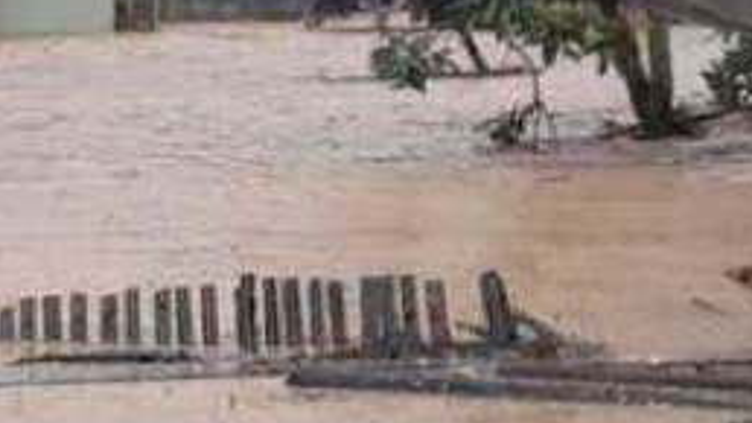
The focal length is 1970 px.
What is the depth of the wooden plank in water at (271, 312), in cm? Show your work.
Opposite edges: (268, 276), (272, 348)
Real span ≈ 29.3 cm
Span in pixels = sqrt((272 - 268)^2 + (348 - 276)^2) = 72 px
Depth = focal length * real span / span in pixels = 1970 * 29.3 / 72 = 801.7 cm
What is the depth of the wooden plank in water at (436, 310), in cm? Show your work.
Opposite edges: (432, 278), (441, 350)
Real span ≈ 28.7 cm
Span in pixels = sqrt((441 - 432)^2 + (350 - 278)^2) = 73 px
Depth = focal length * real span / span in pixels = 1970 * 28.7 / 73 = 774.5 cm
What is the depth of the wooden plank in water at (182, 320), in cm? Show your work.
Opposite edges: (182, 285), (186, 348)
Real span ≈ 25.9 cm
Span in pixels = sqrt((186 - 182)^2 + (348 - 285)^2) = 63 px
Depth = focal length * real span / span in pixels = 1970 * 25.9 / 63 = 809.9 cm
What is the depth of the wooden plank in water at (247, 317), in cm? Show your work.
Opposite edges: (244, 272), (248, 353)
Real span ≈ 32.7 cm
Span in pixels = sqrt((248 - 244)^2 + (353 - 272)^2) = 81 px
Depth = focal length * real span / span in pixels = 1970 * 32.7 / 81 = 795.3 cm
